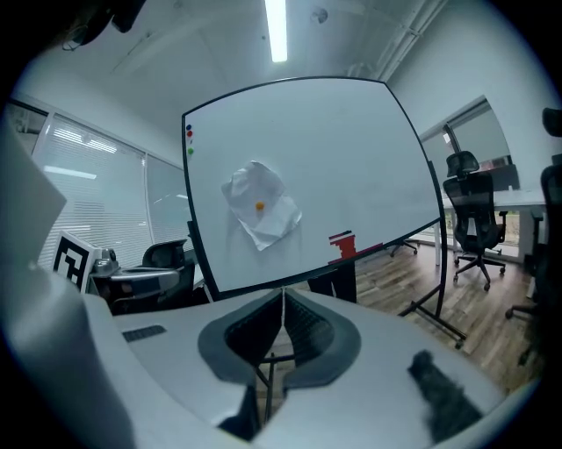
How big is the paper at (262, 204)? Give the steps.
Actual size ≈ 28.6 cm
Opposite edges: (239, 170), (283, 235)
Size in the image = √((283 − 239)² + (235 − 170)²) = 78 px
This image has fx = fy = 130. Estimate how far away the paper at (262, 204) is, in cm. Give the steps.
Distance = focal length × actual size / size in the image = 130 × 28.6 / 78 = 47.7 cm
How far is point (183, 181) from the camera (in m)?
1.970
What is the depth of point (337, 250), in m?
0.470
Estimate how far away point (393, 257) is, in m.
1.794
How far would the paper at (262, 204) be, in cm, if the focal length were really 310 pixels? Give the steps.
Distance = focal length × actual size / size in the image = 310 × 28.6 / 78 = 113.7 cm
